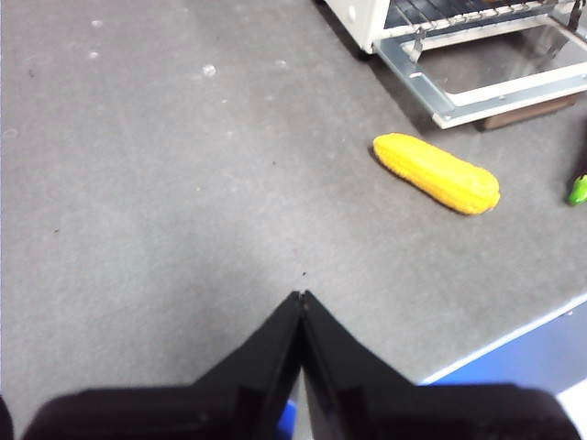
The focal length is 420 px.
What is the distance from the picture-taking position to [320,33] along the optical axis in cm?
58.3

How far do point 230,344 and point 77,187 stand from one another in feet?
0.738

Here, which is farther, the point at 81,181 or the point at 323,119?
the point at 323,119

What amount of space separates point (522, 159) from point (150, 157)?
41.0 centimetres

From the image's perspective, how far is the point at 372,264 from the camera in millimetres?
388

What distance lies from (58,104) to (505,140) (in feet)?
1.693

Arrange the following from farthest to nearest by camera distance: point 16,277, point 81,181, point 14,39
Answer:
point 14,39 > point 81,181 > point 16,277

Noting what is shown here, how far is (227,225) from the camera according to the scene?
1.321 feet

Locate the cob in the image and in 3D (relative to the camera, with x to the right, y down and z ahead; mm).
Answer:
[437, 170], at (134, -48, 406)

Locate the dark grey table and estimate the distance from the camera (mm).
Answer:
[166, 183], 425 mm

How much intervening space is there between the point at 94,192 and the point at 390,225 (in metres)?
0.294

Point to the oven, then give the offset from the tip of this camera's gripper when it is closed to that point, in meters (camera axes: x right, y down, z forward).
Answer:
(362, 14), offset (0.073, -0.277, 0.377)

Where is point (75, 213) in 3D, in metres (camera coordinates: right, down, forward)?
(-0.214, -0.007, 0.399)

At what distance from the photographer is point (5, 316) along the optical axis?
340 mm

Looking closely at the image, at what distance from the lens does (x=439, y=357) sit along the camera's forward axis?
1.128 ft

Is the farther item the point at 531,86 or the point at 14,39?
the point at 14,39

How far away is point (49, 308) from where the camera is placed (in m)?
0.347

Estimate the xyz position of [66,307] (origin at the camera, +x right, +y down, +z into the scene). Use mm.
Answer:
(-194, 72, 348)

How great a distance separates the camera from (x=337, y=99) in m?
0.511

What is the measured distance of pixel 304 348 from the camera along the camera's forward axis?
0.110 meters
